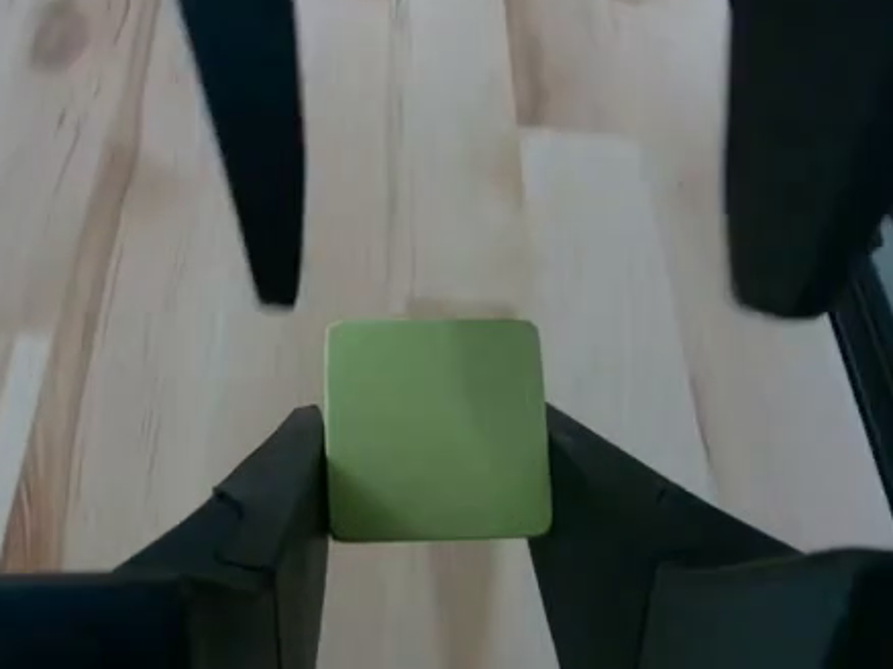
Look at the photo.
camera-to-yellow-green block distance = 8.8 centimetres.
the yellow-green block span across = 2.9 centimetres.
